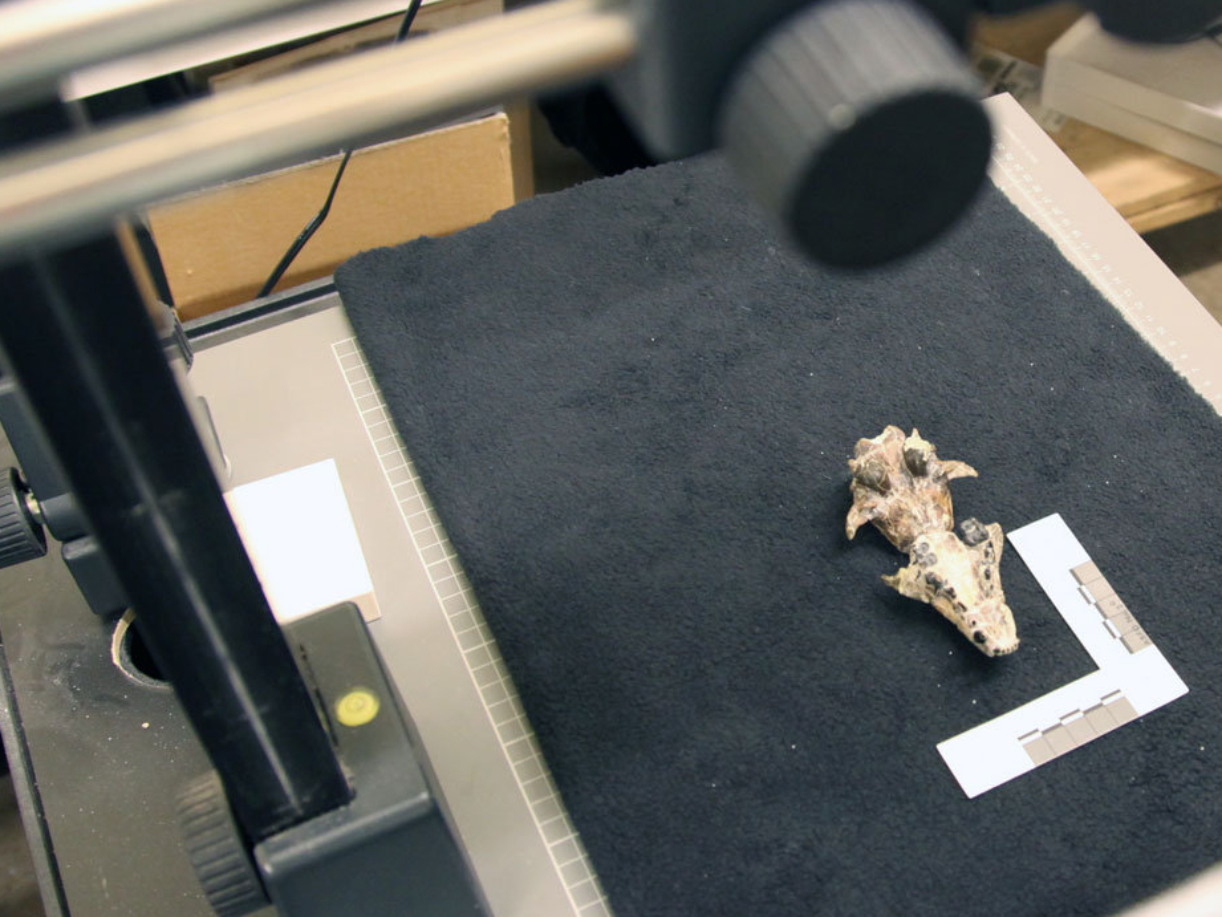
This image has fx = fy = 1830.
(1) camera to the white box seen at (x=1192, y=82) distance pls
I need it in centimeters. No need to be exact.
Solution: 141 cm
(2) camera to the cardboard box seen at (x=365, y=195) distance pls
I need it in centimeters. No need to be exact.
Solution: 122 cm
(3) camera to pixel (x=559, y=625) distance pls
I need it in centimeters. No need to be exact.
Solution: 99 cm
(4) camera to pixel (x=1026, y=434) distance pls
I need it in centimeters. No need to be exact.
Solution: 107 cm
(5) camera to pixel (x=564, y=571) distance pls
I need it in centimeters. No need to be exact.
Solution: 102 cm
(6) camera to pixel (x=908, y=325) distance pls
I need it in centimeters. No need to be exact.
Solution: 113 cm
